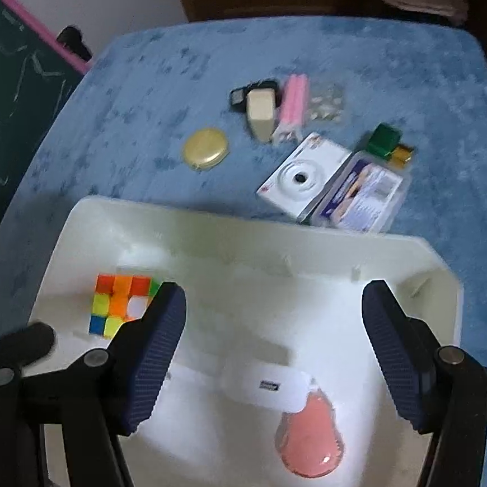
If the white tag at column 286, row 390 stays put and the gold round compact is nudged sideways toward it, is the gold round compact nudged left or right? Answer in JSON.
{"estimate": "right"}
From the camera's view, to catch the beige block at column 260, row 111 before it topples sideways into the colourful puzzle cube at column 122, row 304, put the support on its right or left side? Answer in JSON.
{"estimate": "left"}
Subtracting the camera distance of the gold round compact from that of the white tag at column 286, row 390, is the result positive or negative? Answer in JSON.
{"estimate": "negative"}
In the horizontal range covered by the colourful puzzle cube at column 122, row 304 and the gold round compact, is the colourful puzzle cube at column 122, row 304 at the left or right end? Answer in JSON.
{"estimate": "left"}
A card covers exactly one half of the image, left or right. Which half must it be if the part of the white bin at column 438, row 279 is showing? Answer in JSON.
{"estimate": "left"}
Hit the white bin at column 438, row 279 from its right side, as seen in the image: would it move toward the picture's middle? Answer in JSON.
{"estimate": "yes"}
